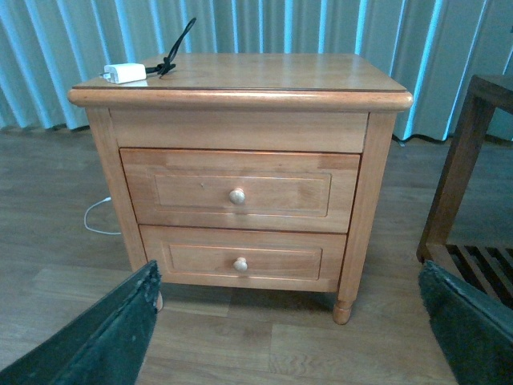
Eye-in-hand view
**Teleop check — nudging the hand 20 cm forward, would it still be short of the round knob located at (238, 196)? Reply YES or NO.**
YES.

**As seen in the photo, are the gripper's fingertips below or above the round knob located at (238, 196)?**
Below.

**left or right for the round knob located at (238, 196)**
Left.

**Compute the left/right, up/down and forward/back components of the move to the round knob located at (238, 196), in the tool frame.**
3.9 cm left, 18.9 cm down, 37.0 cm forward.

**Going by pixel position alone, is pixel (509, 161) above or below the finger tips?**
Above.

